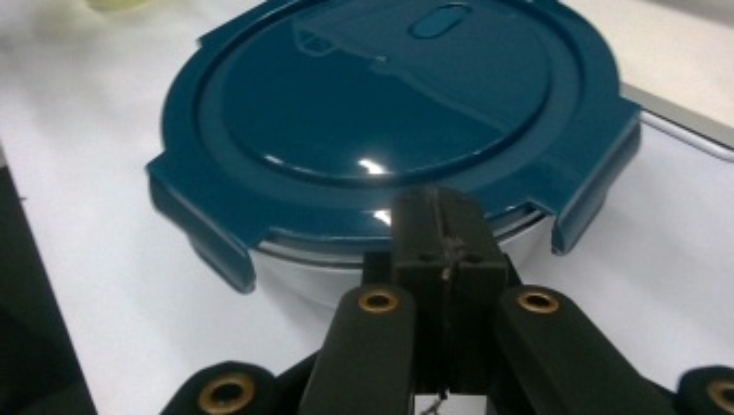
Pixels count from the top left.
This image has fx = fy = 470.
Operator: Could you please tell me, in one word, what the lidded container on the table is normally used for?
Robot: Storage
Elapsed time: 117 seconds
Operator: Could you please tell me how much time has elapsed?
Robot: The elapsed time is 117 seconds.
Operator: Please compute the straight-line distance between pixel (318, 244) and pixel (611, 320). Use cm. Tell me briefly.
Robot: Around 11.5 cm, point to point.
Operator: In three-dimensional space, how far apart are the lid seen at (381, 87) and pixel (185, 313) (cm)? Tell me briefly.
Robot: About 11.4 cm apart.
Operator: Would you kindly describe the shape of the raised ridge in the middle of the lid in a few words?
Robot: Round, like a circle
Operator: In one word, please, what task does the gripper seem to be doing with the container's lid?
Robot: Opening
